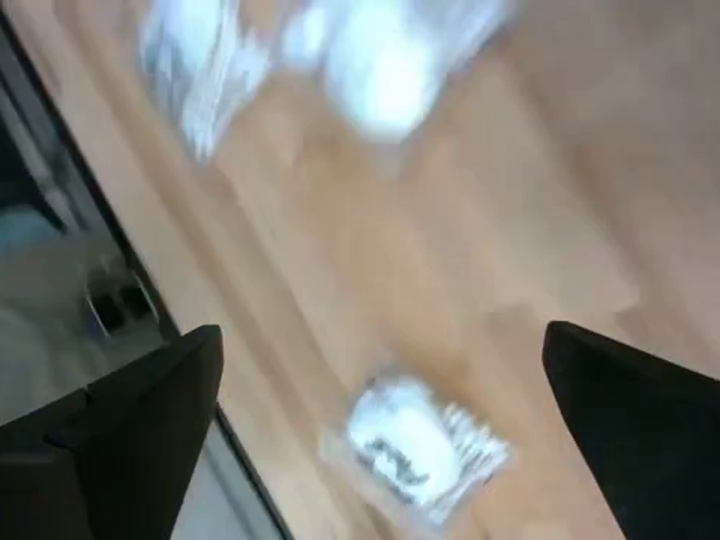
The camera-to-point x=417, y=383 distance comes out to 10.6 inches.
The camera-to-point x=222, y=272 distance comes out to 13.9 inches.
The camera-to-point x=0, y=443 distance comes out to 2.3 inches.
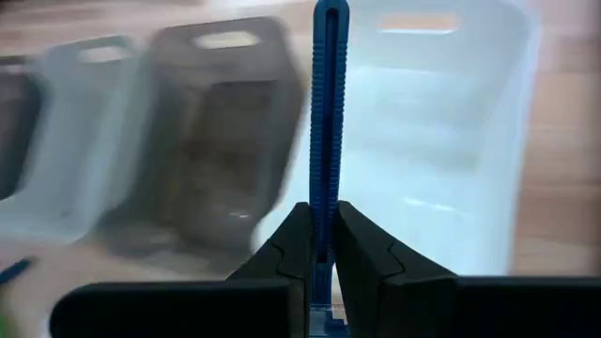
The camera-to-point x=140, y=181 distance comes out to 13.1 inches.
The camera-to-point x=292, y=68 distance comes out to 11.2 inches.
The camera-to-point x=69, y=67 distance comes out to 13.2 inches.
